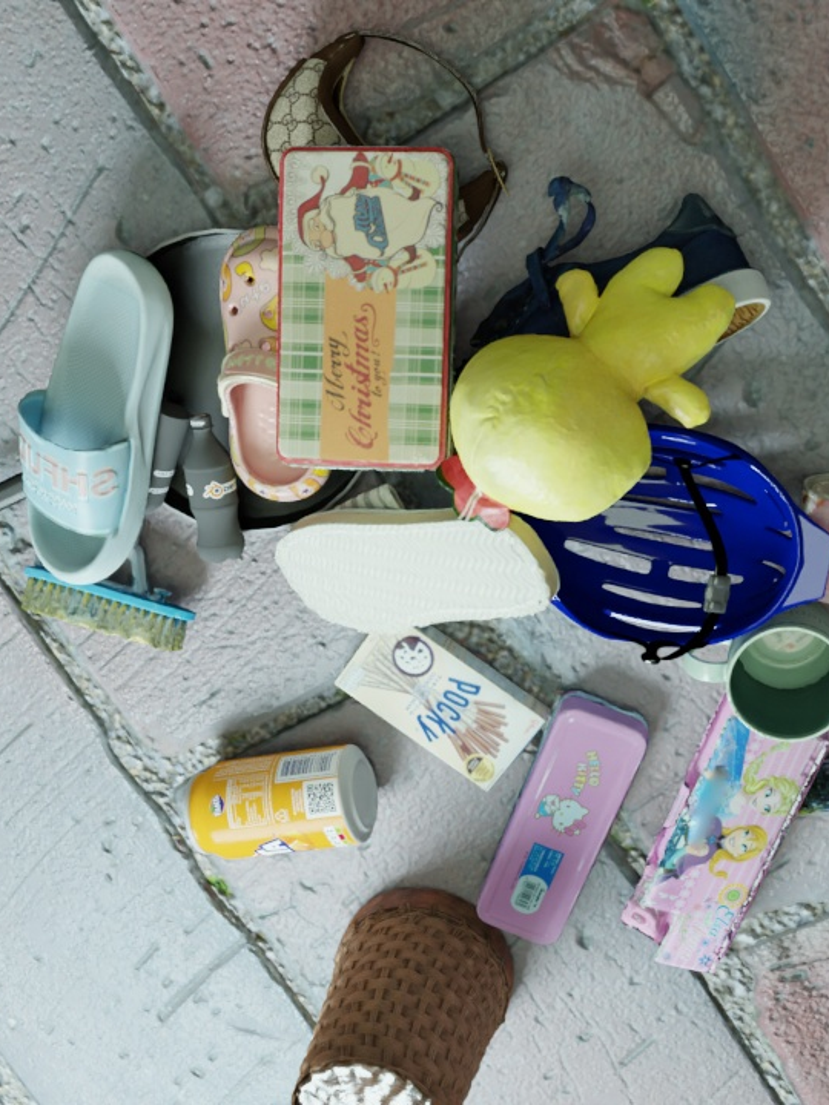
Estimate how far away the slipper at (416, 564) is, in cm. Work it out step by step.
Edge pixels: (280, 571), (556, 571)
Physical span parallel to the image plane ≈ 19.4 cm
Span in the image = 556 − 280 = 276 px
Focal length ≈ 1410 px
Distance = focal length × physical span / span in the image = 1410 × 19.4 / 276 = 99.1 cm
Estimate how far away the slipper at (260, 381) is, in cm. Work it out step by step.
Edge pixels: (239, 234), (296, 501)
Physical span parallel to the image plane ≈ 19.0 cm
Span in the image = √((296 − 239)² + (501 − 234)²) = 273 px
Distance = focal length × physical span / span in the image = 1410 × 19.0 / 273 = 98.1 cm
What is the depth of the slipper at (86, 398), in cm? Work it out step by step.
Edge pixels: (114, 250), (63, 582)
Physical span parallel to the image plane ≈ 24.0 cm
Span in the image = √((114 − 63)² + (582 − 250)²) = 336 px
Distance = focal length × physical span / span in the image = 1410 × 24.0 / 336 = 100.7 cm
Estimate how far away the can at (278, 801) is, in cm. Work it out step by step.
Edge pixels: (182, 811), (377, 789)
Physical span parallel to the image plane ≈ 15.7 cm
Span in the image = √((377 − 182)² + (811 − 789)²) = 196 px
Distance = focal length × physical span / span in the image = 1410 × 15.7 / 196 = 112.9 cm
